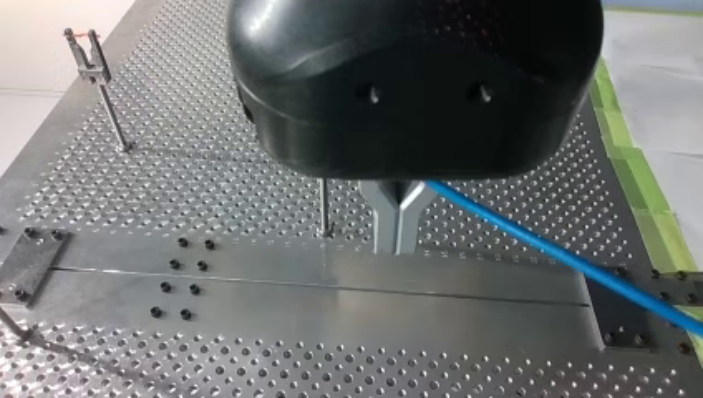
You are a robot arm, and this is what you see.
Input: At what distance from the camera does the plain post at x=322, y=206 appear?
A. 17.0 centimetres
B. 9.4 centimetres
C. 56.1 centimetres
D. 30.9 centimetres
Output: C. 56.1 centimetres
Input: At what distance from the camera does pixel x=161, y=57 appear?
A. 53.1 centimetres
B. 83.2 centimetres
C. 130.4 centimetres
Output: B. 83.2 centimetres
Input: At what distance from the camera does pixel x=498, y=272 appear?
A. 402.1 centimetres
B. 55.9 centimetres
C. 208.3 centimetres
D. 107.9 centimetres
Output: B. 55.9 centimetres
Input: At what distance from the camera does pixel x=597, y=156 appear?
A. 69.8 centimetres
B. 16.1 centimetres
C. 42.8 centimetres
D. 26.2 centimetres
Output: A. 69.8 centimetres
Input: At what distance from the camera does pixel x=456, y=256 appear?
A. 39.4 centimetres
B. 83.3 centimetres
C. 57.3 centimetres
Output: C. 57.3 centimetres
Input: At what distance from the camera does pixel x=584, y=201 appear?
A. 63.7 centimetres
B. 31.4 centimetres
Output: A. 63.7 centimetres
